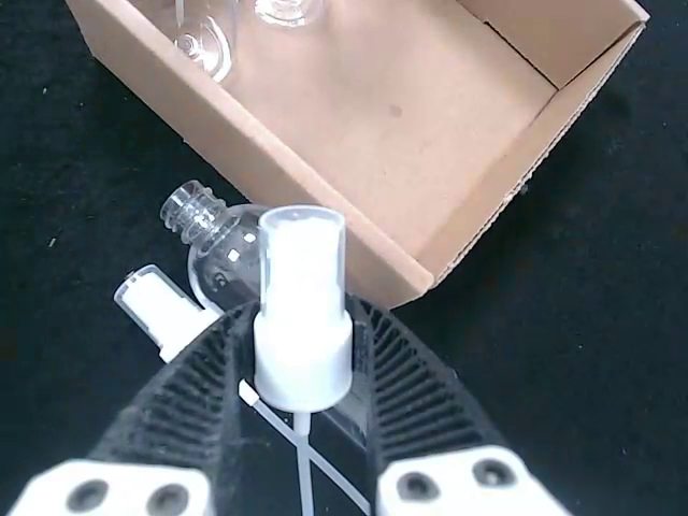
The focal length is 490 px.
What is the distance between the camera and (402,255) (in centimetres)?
14.1

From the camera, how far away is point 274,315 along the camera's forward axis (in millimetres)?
110

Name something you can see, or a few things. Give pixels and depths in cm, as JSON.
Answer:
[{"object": "uncapped bottle", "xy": [210, 242], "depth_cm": 15.9}]

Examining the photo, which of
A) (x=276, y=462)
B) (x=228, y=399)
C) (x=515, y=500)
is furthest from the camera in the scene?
(x=276, y=462)

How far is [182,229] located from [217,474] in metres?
0.098

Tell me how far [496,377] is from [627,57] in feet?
0.607

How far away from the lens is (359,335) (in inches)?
4.58

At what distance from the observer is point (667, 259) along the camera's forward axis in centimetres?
22.8

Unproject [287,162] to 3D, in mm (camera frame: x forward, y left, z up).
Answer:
(141, 15, 26)

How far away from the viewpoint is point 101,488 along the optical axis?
0.073 m

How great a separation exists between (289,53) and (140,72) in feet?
0.228

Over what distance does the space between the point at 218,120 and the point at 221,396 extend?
86 mm

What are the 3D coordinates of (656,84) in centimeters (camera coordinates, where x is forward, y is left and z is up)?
(25.5, -16.6, 8.7)

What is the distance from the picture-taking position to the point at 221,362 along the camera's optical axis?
0.104 m

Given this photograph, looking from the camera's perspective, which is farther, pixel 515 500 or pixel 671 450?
pixel 671 450

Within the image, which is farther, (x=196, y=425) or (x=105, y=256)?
(x=105, y=256)

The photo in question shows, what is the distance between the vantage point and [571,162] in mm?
231

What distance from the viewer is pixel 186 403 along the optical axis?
0.305ft
